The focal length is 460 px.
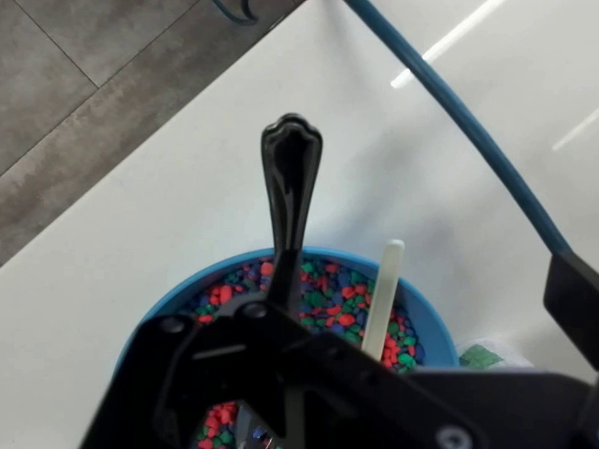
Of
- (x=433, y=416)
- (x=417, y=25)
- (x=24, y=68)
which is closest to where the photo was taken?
(x=433, y=416)

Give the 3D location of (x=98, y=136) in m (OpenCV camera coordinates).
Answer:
(-0.459, -0.203, 1.093)

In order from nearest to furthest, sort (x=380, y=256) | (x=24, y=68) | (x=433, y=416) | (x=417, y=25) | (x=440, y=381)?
(x=433, y=416)
(x=440, y=381)
(x=417, y=25)
(x=380, y=256)
(x=24, y=68)

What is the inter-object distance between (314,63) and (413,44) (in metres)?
0.058

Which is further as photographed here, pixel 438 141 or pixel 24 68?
pixel 24 68

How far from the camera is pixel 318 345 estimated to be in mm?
97

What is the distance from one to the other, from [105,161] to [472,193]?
1.009 m

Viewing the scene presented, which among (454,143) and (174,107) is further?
(174,107)

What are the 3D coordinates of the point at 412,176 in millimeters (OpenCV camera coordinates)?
(68, -29, 272)

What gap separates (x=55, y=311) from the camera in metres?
0.277

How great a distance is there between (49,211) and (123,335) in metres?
0.978

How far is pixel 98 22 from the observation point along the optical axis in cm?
103.1

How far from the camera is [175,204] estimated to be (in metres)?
0.266

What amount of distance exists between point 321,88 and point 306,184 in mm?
96

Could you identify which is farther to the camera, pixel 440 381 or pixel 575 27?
pixel 575 27

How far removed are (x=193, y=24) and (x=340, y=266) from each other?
3.168 ft

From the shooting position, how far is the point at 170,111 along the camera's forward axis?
1088mm

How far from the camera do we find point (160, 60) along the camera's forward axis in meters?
1.059

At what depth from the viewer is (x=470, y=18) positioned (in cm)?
25.3

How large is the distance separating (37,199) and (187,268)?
1008mm

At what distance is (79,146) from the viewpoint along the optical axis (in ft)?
3.596

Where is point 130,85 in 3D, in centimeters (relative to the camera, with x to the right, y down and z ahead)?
(-37.8, -31.5, 106.9)

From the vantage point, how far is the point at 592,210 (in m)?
0.284
